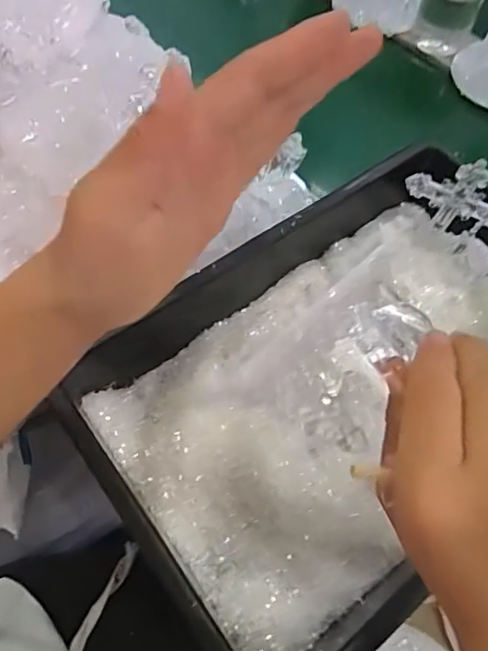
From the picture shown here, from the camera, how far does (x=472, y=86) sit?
68.1 cm

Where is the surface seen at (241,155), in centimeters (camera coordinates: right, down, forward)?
(-0.1, -7.7, 24.4)

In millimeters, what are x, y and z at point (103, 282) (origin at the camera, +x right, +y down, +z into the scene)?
(-56, -17, 213)

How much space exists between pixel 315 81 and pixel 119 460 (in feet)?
1.02

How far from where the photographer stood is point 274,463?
15.67 inches

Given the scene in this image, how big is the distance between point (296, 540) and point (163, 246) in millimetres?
272

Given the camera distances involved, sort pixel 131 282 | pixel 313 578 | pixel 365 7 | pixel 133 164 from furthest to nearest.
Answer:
pixel 365 7
pixel 313 578
pixel 131 282
pixel 133 164

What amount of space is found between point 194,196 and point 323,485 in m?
0.25

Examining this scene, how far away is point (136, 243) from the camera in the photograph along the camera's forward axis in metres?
0.20

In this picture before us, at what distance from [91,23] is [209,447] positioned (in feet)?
1.32

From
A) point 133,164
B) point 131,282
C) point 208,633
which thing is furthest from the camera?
point 208,633

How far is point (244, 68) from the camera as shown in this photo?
0.21m

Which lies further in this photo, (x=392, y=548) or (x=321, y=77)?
(x=392, y=548)

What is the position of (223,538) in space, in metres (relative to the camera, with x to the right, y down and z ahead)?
(-0.016, 0.160, 0.397)

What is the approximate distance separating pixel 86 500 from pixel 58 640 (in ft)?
2.02

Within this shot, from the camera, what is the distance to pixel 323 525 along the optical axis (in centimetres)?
39.1

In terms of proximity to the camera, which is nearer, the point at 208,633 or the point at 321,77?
the point at 321,77

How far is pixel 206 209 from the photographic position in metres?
0.24

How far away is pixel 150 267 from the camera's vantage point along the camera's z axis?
21.7 centimetres

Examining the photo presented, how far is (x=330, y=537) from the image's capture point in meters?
0.39

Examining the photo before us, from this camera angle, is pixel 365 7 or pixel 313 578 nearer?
pixel 313 578

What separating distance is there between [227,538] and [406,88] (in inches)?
23.97

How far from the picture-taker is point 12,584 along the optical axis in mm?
450
